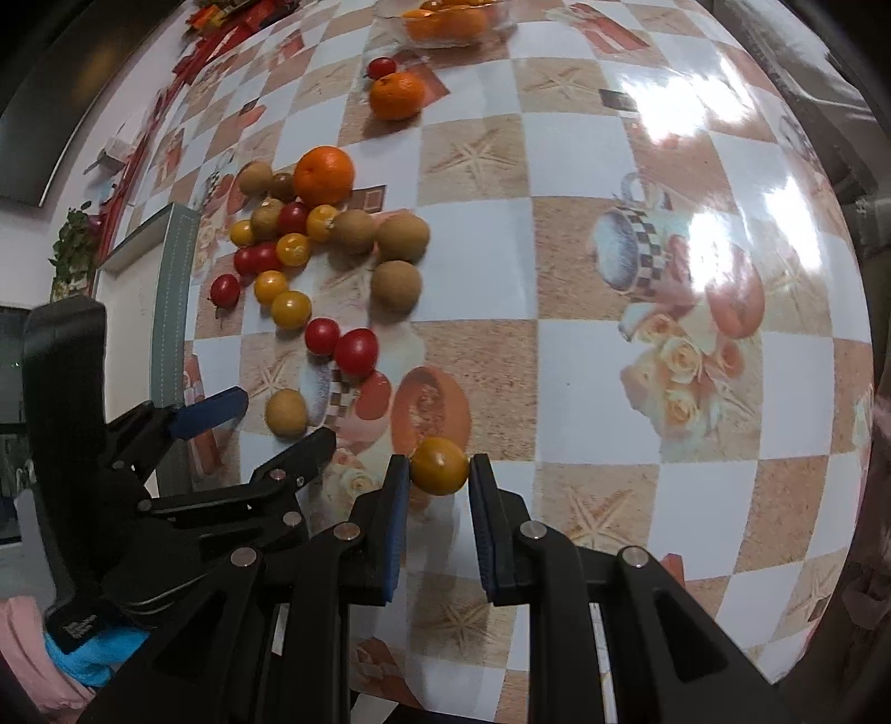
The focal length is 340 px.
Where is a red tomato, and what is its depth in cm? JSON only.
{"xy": [357, 348], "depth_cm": 16.0}
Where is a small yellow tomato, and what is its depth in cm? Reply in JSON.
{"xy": [292, 307], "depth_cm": 17.5}
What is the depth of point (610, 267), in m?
0.143
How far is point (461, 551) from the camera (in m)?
0.159
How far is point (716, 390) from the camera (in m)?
0.124
